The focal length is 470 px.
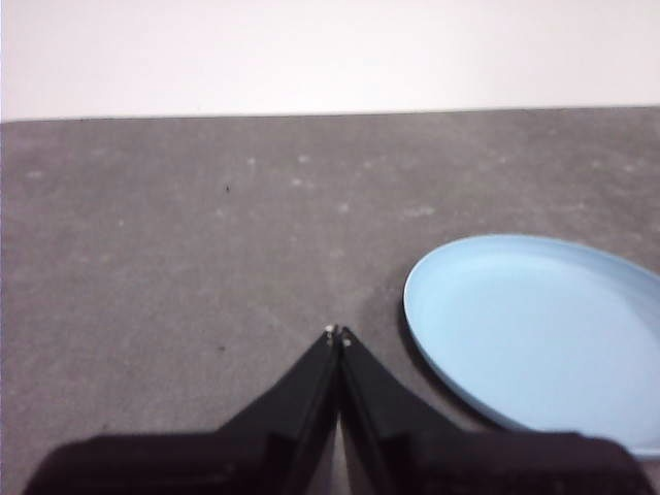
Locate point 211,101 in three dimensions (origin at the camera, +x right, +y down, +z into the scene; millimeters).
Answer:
(-197, -230, 733)

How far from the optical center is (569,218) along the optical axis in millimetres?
484

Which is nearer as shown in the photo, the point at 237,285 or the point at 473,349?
the point at 473,349

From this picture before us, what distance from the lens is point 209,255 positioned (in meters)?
0.399

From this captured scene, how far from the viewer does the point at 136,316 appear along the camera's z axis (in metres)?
0.328

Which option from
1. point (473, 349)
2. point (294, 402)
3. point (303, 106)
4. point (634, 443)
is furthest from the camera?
point (303, 106)

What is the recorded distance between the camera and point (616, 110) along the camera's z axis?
84.1 cm

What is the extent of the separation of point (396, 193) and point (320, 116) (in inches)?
11.89

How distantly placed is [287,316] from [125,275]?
138 mm

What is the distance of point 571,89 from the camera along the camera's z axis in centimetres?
84.1

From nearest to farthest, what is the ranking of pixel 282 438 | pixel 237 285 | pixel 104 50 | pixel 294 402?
pixel 282 438
pixel 294 402
pixel 237 285
pixel 104 50

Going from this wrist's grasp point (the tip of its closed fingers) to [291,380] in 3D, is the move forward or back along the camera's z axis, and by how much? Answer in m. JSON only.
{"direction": "back", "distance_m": 0.035}

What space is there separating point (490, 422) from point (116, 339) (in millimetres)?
237

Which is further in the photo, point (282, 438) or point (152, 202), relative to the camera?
point (152, 202)

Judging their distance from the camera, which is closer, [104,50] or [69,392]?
[69,392]

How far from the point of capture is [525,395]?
27.5 cm

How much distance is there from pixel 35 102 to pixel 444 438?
0.809 m

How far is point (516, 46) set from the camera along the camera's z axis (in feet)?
2.550

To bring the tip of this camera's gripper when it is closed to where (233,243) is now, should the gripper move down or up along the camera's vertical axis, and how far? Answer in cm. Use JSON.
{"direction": "up", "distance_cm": 3.1}

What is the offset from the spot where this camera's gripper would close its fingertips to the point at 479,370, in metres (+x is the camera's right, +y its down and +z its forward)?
(0.087, 0.049, 0.158)

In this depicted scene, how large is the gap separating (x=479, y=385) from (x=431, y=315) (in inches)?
2.57

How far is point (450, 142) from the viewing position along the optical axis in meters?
0.673

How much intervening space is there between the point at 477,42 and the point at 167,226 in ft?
1.944

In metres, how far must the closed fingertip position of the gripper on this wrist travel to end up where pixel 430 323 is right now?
0.205

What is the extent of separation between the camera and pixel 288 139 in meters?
0.661

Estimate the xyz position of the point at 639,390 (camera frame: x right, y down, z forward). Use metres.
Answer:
(0.179, 0.084, 0.279)

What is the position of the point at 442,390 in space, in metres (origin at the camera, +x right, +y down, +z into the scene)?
(0.063, 0.085, 0.280)
